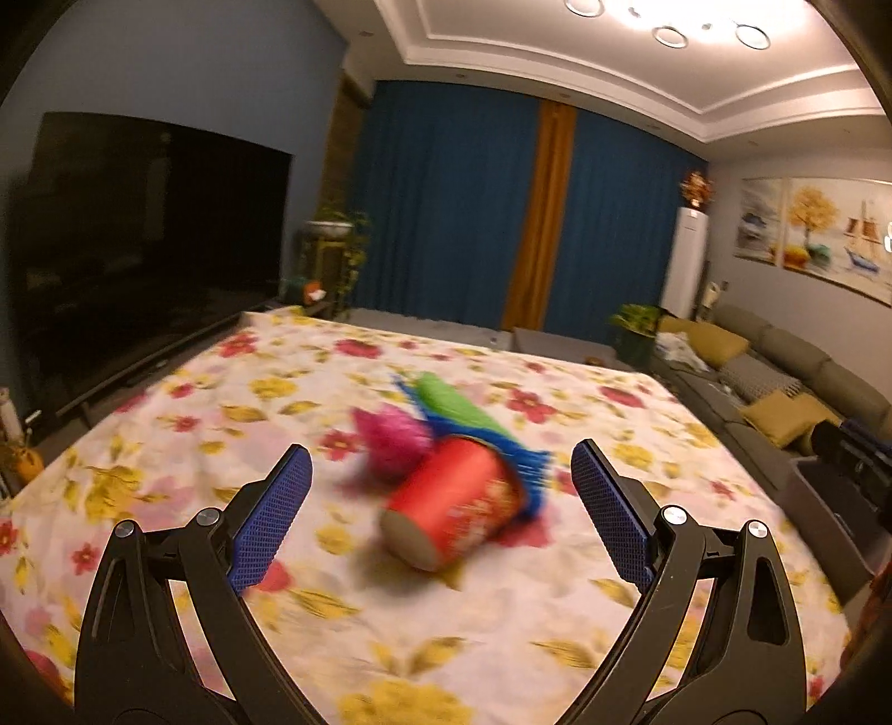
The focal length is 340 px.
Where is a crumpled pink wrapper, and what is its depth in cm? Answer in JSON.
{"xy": [389, 438], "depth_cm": 23.5}
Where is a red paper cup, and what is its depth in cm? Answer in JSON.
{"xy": [455, 505], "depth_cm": 18.3}
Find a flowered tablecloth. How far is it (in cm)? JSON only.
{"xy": [585, 557], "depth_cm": 20.2}
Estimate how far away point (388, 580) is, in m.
0.174
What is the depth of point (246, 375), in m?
0.375
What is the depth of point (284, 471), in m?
0.089
